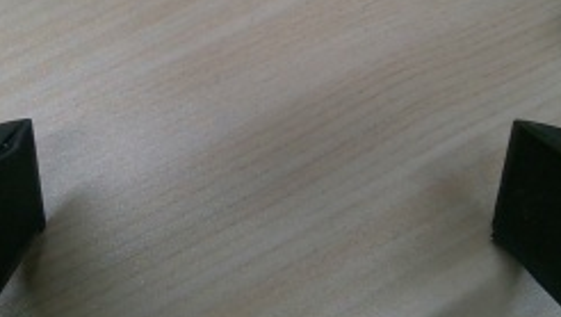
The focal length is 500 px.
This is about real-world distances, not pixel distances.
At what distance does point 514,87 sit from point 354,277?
0.059m

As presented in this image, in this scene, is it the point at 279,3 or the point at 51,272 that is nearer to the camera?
the point at 51,272

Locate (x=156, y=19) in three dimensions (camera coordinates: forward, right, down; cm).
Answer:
(11.9, -3.1, -3.5)

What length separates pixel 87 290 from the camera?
0.095m

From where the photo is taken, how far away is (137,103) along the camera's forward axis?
0.360 ft

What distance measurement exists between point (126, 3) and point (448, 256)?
0.094 m

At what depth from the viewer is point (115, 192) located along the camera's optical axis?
4.02 inches

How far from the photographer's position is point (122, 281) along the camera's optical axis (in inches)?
3.77

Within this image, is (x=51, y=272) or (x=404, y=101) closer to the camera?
(x=51, y=272)

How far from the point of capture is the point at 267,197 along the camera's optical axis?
0.105 metres

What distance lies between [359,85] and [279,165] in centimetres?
2.7

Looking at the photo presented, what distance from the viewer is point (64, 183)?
0.334ft

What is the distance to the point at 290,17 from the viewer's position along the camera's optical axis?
4.79 inches

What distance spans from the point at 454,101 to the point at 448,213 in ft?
0.087

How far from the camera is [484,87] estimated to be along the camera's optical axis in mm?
118

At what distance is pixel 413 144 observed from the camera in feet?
0.367

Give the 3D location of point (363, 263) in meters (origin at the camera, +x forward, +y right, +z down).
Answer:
(0.102, 0.016, 0.020)

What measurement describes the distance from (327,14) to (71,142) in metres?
0.068

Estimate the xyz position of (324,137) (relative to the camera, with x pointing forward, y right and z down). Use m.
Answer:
(0.110, 0.009, -0.005)

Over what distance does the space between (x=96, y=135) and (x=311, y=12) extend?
0.060 metres
